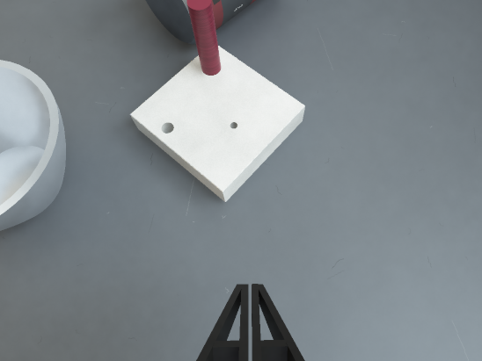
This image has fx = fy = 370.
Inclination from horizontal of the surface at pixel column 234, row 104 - 0°
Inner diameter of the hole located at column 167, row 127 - 9 mm
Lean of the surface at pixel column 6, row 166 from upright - 90°
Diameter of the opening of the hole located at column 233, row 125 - 5 mm
